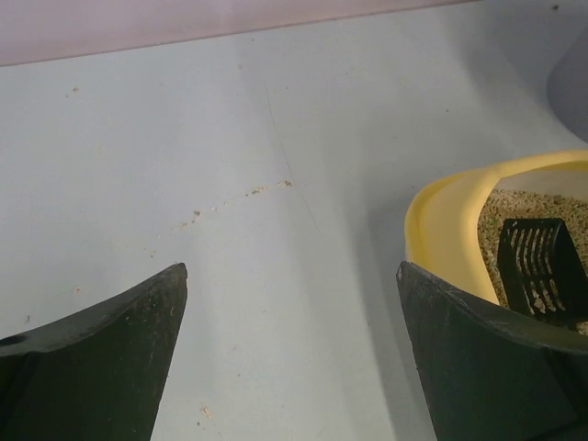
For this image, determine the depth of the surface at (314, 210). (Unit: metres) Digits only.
0.450
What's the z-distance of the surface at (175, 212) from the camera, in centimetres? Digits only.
44.3
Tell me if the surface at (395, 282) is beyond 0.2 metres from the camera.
Yes
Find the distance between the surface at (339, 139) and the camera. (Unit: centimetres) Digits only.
48.8
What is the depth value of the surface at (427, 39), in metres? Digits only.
0.560
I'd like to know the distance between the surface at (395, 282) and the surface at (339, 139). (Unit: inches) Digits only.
8.0
